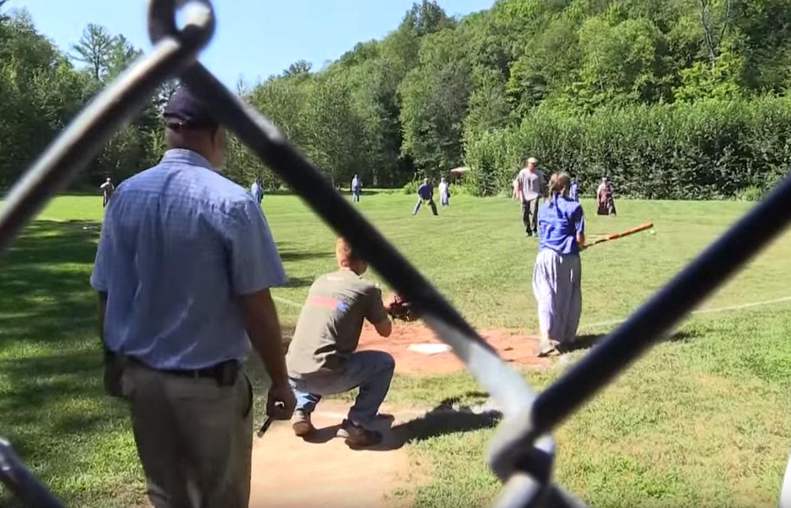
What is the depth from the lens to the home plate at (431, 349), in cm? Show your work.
Edges: (407, 348), (451, 348)
Real size parallel to the image plane ≈ 37.2 cm
Size in pixels = 451 - 407 = 44 px
Focal length ≈ 890 px
Distance = focal length · real size / size in pixels = 890 · 37.2 / 44 = 752.5 cm
